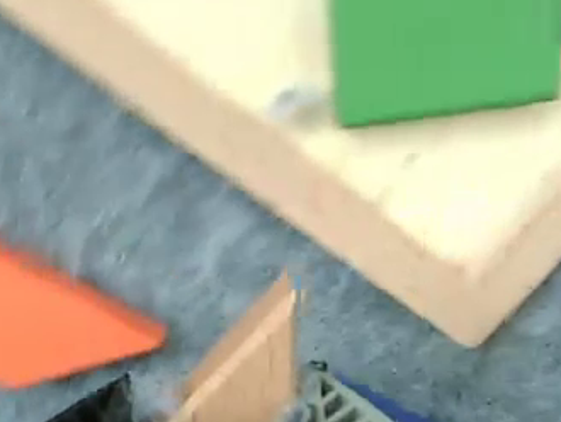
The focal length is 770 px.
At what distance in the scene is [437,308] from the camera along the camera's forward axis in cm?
14.5

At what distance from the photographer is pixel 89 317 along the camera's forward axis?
0.146 metres

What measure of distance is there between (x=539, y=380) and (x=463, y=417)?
0.016 meters

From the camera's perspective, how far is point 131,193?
0.149 m

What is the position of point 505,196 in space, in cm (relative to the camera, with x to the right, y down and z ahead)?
(4.0, -0.2, 14.6)

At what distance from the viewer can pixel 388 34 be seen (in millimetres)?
131

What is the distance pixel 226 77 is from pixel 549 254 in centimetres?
6.5

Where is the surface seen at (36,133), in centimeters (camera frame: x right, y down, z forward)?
(-4.7, -1.5, 14.7)

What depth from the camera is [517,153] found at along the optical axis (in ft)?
0.472

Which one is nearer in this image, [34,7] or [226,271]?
[34,7]

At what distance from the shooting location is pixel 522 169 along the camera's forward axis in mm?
144

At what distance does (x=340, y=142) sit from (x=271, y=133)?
0.013 meters

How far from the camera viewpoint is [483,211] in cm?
14.6

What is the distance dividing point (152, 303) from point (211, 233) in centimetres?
2.0

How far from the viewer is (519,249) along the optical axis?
0.142 m

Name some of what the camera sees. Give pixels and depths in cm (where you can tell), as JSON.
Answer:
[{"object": "tray", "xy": [198, 17], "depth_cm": 13.8}, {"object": "tan triangle", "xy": [233, 416]}]

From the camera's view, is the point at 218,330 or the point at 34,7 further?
the point at 218,330
